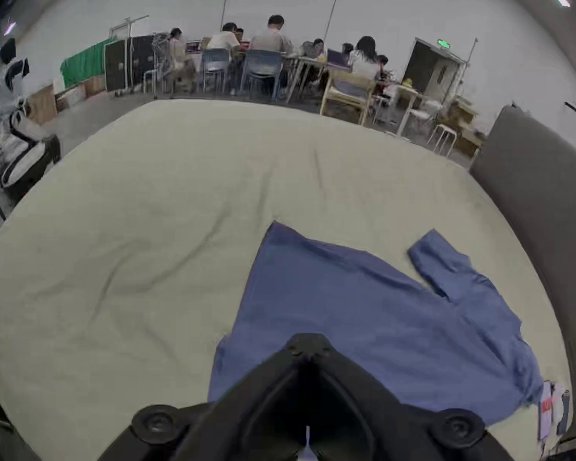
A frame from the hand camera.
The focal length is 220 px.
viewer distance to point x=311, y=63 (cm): 253.8
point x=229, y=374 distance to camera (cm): 23.4
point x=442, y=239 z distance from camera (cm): 48.4
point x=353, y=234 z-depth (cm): 44.6
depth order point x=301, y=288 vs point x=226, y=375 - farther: point x=301, y=288
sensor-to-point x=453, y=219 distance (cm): 56.5
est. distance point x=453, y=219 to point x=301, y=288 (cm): 57.3
